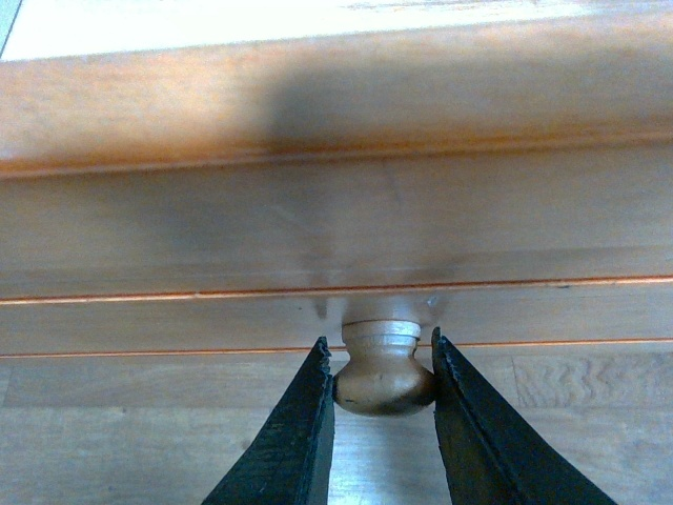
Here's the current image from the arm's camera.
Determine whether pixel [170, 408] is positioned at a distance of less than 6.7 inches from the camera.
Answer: No
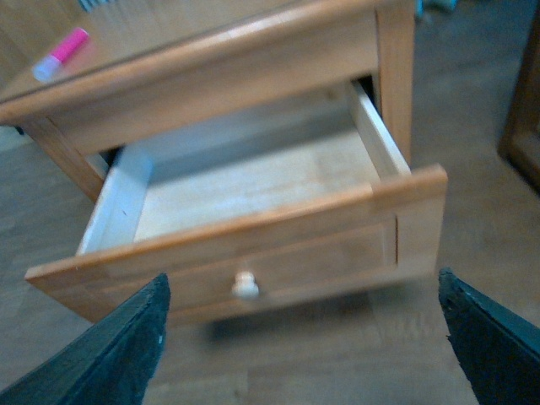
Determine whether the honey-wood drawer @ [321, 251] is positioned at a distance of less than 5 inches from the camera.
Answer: No
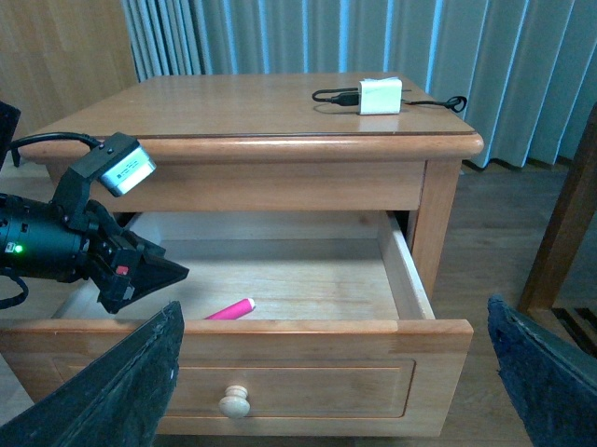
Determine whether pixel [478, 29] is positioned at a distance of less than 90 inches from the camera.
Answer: Yes
